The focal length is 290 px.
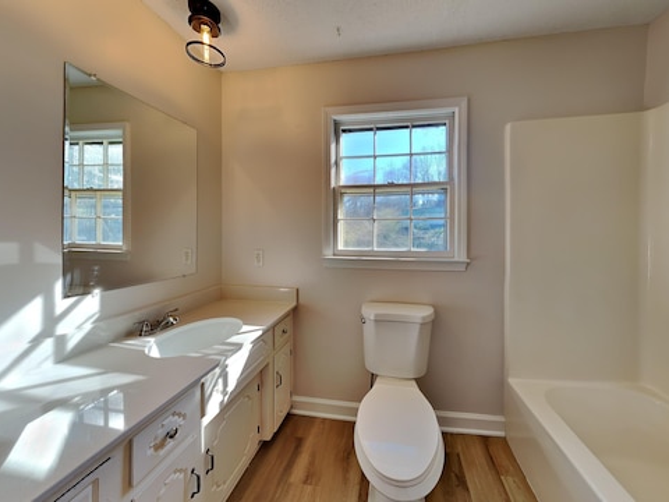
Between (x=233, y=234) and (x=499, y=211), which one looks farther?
(x=233, y=234)

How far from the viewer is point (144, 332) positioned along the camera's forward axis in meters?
1.43

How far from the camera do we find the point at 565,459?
1.00m

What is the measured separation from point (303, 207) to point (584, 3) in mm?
1846

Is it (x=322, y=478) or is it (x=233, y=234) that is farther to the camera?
(x=233, y=234)

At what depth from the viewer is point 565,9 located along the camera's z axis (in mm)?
1334

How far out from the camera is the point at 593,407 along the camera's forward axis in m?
1.36

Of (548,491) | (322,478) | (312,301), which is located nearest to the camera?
(548,491)

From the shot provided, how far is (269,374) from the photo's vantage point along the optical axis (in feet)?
5.41

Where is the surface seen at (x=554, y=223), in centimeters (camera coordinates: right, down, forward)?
(126, -15, 149)

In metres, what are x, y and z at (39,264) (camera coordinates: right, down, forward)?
(-1.01, 0.05, 1.14)

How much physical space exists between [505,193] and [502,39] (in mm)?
900

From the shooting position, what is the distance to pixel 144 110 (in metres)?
1.52

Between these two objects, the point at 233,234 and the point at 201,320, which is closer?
the point at 201,320

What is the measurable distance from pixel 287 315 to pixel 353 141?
4.09 feet

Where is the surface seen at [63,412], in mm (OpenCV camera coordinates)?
(-700, 424, 846)

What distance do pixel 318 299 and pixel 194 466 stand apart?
1.06 meters

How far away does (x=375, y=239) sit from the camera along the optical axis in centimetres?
191

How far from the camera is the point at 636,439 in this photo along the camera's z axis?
49.3 inches

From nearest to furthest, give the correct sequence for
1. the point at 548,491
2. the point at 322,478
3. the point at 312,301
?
the point at 548,491 < the point at 322,478 < the point at 312,301

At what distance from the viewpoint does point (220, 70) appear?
6.71ft

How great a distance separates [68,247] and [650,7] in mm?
2880

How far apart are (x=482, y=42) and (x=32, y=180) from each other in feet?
7.29
